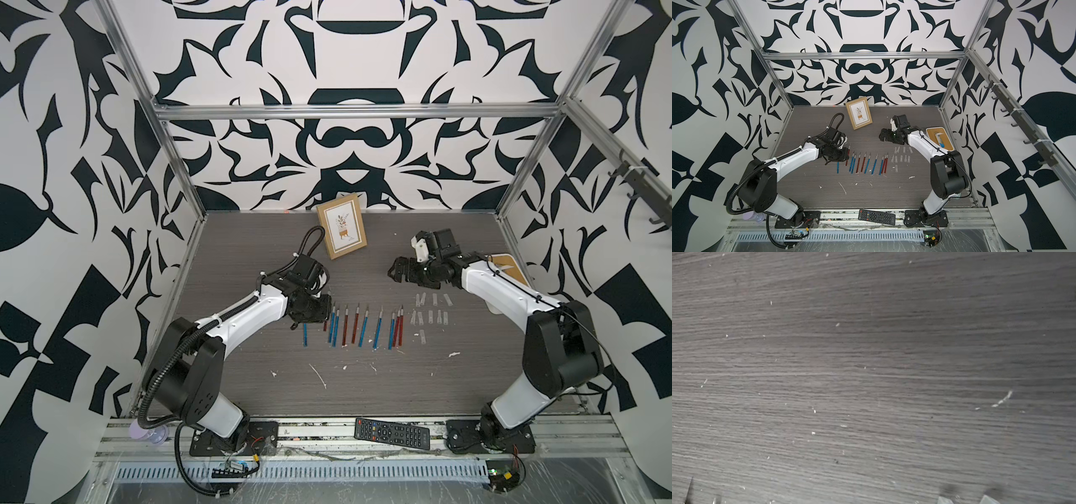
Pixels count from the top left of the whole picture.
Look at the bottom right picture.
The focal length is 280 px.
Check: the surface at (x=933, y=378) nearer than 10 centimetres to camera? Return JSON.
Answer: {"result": false}
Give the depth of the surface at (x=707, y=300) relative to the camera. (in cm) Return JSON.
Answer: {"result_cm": 21}
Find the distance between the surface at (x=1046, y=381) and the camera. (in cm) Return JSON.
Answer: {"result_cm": 19}
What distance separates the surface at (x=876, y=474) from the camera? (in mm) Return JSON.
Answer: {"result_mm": 193}
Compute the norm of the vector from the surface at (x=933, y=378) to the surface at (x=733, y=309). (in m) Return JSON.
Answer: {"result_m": 0.15}
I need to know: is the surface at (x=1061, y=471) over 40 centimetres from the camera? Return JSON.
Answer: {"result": false}
